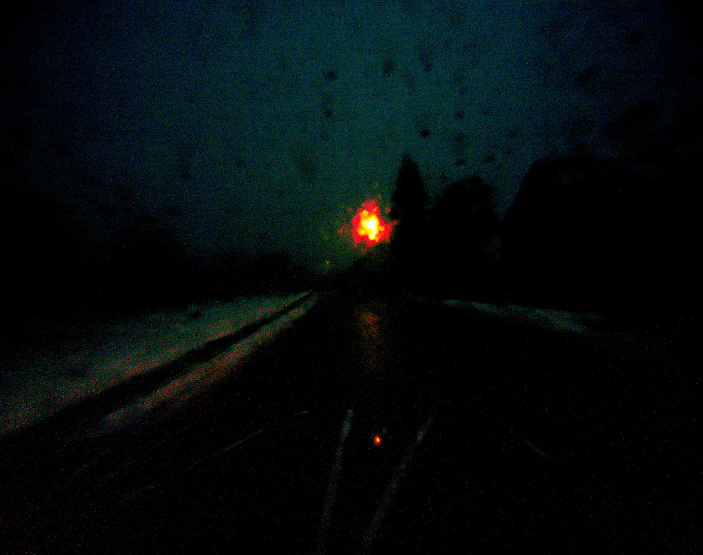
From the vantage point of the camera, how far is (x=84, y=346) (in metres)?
8.92

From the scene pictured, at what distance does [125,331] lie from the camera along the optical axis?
41.3 ft

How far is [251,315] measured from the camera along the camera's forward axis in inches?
439

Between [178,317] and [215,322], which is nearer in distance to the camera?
[215,322]

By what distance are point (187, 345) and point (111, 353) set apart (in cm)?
196

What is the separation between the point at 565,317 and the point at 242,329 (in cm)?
1059

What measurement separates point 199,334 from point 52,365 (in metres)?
3.09

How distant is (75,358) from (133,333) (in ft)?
19.0

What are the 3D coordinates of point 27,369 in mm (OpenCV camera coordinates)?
(-7830, 2198, 6040)

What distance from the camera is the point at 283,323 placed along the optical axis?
926cm

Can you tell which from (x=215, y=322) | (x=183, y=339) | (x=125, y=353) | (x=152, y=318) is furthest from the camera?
(x=152, y=318)

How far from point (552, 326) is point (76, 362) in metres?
11.9

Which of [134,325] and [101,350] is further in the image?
[134,325]

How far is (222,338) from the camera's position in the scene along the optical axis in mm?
7020

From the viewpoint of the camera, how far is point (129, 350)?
6.34m

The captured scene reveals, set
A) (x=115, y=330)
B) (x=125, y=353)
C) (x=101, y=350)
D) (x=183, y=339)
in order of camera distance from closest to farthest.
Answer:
(x=125, y=353) < (x=183, y=339) < (x=101, y=350) < (x=115, y=330)

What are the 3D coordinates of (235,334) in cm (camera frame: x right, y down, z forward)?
(-357, 172, 768)

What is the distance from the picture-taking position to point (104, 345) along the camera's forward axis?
891 cm

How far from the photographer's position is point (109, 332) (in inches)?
522

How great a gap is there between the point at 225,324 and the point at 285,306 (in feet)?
21.0

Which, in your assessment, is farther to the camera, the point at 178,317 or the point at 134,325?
the point at 178,317

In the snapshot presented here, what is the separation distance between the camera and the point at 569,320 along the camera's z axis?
7397 mm

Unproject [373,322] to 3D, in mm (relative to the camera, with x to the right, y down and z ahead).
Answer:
(835, 1727, 9839)
